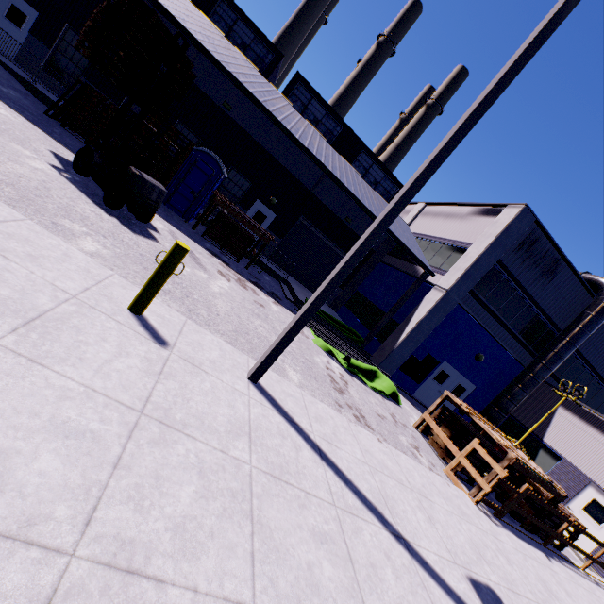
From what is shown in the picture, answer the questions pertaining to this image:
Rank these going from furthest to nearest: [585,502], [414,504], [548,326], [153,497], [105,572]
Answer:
[548,326]
[585,502]
[414,504]
[153,497]
[105,572]

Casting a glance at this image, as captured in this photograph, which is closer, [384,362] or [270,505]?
[270,505]

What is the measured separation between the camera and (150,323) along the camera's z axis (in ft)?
14.1

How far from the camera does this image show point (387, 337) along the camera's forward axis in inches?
633

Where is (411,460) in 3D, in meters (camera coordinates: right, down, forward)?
(2.63, 3.78, 7.21)

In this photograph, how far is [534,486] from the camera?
9734 mm

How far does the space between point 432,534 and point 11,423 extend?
19.0ft

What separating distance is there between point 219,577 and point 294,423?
265 centimetres

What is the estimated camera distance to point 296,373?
7.15m

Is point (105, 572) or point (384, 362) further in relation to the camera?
point (384, 362)

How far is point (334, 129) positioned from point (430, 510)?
72.1ft

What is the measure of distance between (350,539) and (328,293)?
10.2 ft

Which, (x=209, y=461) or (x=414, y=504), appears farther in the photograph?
(x=414, y=504)

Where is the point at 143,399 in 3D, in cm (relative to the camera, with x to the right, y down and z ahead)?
(-160, 99, 306)

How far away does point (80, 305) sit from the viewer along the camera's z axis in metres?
3.59

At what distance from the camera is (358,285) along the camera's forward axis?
21.2 metres

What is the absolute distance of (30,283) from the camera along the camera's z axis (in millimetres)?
3318

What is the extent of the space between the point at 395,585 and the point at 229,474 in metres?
2.29

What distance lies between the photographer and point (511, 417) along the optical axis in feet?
54.3

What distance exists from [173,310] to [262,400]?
2.15 meters

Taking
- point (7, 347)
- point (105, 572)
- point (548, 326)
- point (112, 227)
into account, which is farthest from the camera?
point (548, 326)

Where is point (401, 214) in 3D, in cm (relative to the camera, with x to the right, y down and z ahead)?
(769, -674, 2331)

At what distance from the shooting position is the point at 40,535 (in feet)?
5.63
